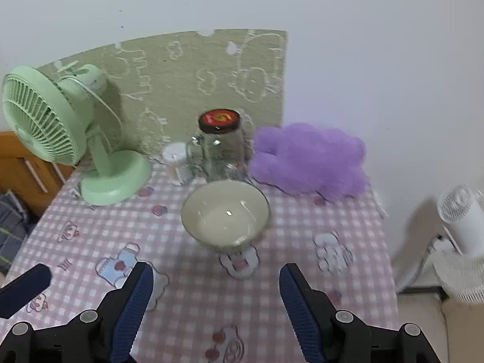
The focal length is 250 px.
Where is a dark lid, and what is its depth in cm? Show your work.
Location: (218, 120)
Endpoints: (198, 121), (239, 121)
Size in pixels = 239 - 198 = 41 px
Real size: about 6.7 cm
Distance = focal length * real size / size in pixels = 250 * 6.7 / 41 = 40.9 cm
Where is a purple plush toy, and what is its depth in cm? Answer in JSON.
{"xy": [298, 158], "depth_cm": 41.2}
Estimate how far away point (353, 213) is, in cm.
40.8
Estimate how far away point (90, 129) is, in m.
0.418
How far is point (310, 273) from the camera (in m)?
0.343
